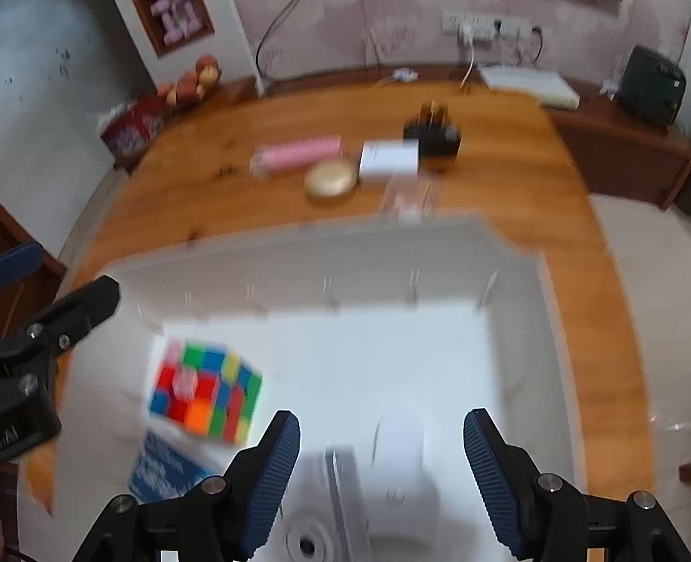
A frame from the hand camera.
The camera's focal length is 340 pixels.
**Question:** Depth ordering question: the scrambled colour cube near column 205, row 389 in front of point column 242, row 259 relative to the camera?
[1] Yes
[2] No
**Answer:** 1

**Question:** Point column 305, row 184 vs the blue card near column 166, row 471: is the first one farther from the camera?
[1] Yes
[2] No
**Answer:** 1

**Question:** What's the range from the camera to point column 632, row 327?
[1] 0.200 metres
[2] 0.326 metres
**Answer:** 1

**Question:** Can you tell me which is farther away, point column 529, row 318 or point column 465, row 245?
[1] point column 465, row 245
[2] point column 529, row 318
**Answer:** 1

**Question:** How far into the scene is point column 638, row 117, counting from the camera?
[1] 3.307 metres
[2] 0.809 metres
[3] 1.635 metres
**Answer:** 2

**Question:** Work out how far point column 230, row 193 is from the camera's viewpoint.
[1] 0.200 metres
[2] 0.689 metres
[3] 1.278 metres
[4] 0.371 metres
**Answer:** 4

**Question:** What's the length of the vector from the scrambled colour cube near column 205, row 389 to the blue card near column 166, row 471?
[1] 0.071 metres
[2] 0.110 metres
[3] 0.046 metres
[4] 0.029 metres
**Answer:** 1

